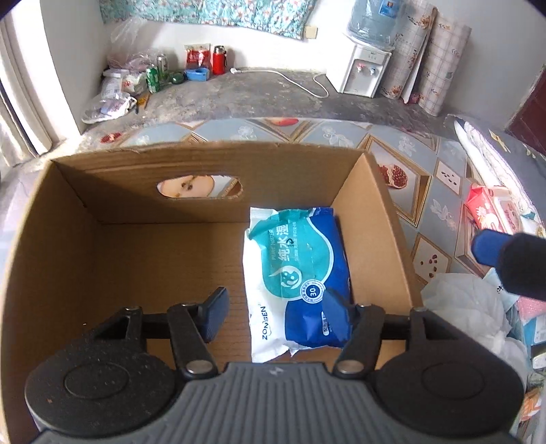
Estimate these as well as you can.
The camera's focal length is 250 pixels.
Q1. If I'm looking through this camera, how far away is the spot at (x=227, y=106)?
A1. 1.162 m

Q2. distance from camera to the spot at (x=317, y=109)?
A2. 1.246 m

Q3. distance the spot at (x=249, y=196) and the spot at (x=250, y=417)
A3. 0.225 m

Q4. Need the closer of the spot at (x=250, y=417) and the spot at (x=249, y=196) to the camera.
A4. the spot at (x=250, y=417)

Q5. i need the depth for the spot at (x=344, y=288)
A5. 0.213 m

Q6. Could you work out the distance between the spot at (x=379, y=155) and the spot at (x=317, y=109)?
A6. 1.011 m

